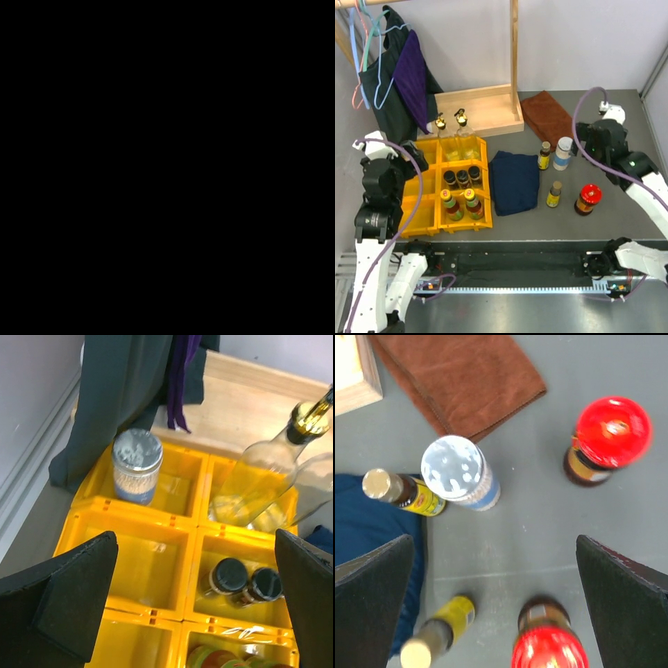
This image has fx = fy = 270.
Is the yellow bins located at (141, 519) positioned less than 500 mm from the arm's fingertips? (Y/N)
Answer: Y.
